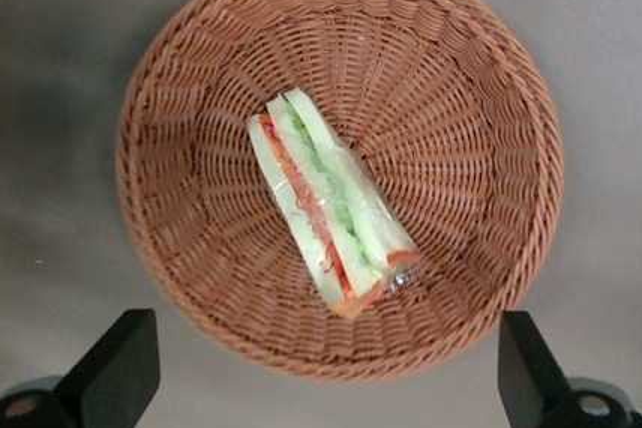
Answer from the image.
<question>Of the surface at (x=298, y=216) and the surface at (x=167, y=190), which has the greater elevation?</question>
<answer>surface at (x=298, y=216)</answer>
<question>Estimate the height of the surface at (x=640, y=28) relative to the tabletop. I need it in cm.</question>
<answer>0.0</answer>
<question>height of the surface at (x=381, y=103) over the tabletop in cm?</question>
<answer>1.9</answer>
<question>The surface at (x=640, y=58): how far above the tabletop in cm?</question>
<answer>0.0</answer>
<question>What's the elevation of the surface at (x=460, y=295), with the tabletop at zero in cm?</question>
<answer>3.5</answer>
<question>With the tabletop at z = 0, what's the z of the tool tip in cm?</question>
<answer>26.8</answer>
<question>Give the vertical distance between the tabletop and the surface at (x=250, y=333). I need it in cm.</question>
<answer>4.3</answer>
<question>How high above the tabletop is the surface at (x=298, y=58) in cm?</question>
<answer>1.6</answer>
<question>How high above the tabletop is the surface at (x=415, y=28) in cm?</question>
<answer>1.5</answer>
